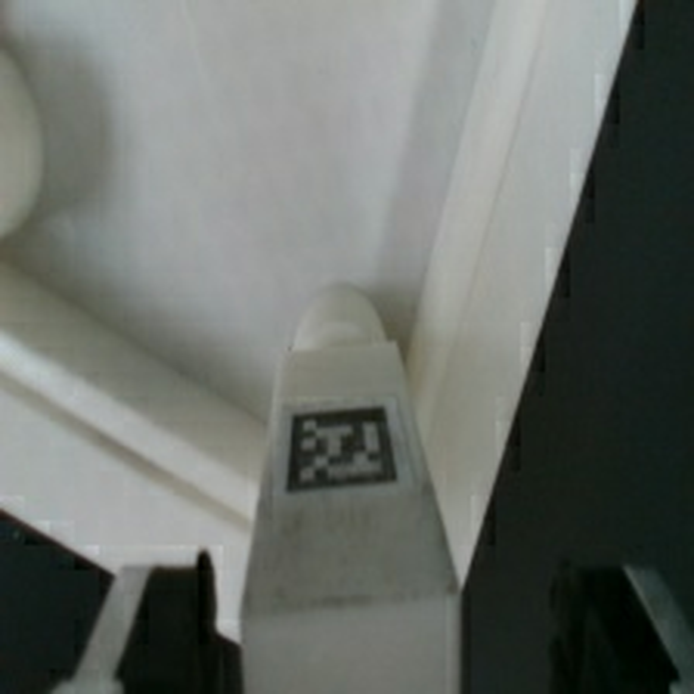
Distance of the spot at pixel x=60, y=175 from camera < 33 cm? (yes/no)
yes
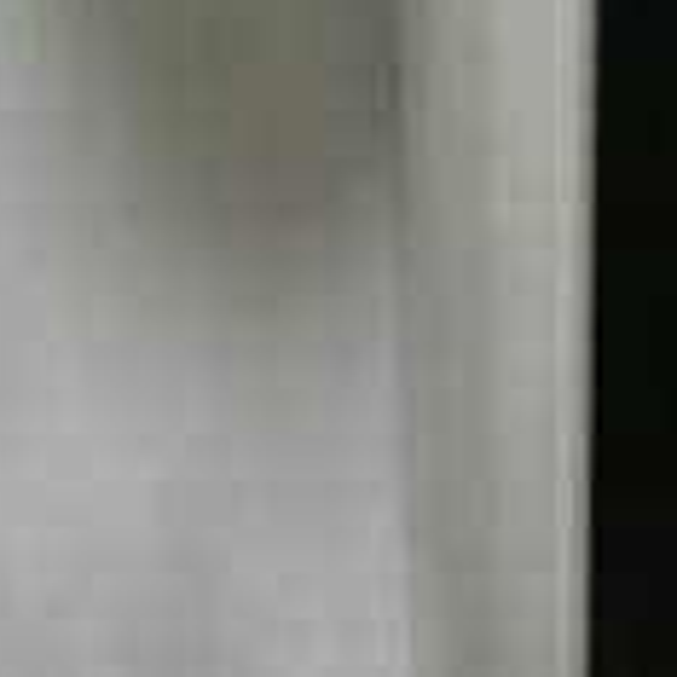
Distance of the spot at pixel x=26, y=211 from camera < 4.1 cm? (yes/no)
no
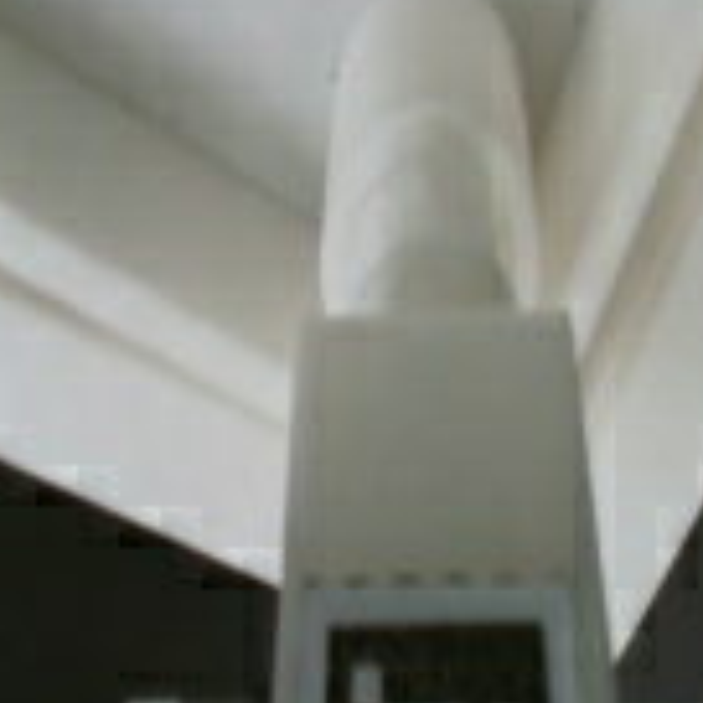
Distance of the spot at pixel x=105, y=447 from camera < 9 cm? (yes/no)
no
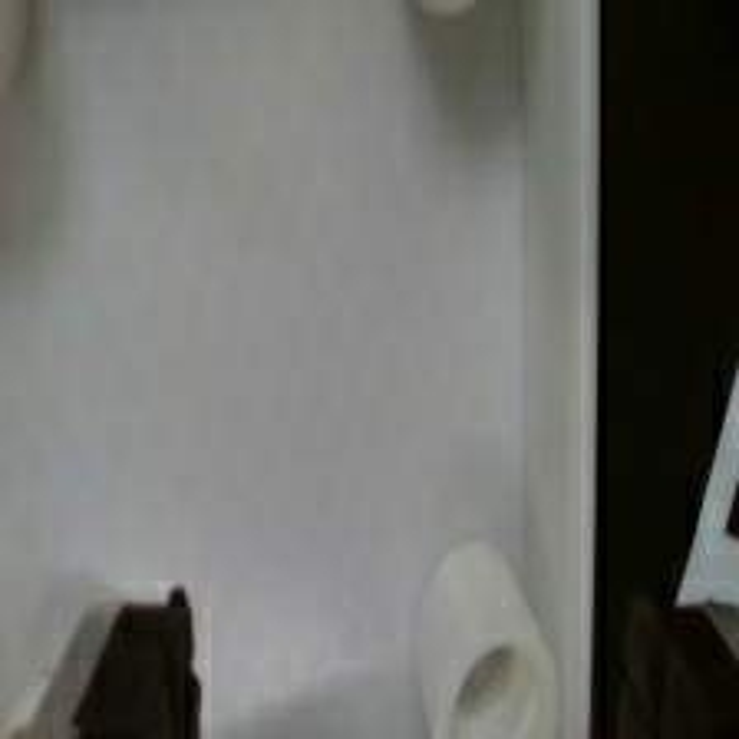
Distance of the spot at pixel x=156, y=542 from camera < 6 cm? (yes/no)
no
